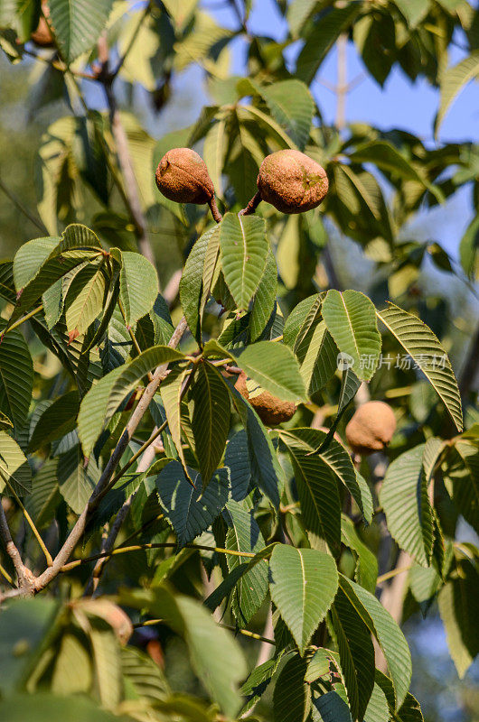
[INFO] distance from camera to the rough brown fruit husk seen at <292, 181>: 66 centimeters
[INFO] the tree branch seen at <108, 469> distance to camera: 65 centimeters
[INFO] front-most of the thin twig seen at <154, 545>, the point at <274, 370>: The point at <274, 370>
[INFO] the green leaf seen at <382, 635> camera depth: 66 centimeters
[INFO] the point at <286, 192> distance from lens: 66 centimeters
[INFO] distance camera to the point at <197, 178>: 68 centimeters
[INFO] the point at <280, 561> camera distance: 65 centimeters
